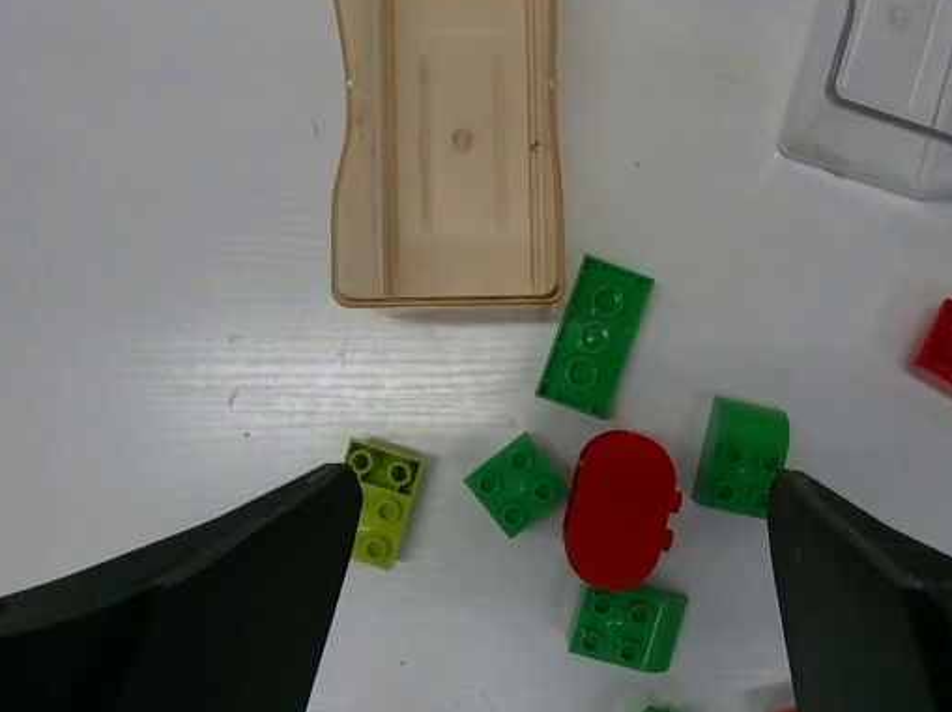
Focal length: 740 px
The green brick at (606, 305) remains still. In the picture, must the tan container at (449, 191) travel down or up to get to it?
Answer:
down
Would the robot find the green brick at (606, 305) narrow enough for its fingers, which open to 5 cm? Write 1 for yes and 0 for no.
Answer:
1
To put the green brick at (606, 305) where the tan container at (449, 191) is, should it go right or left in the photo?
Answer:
left
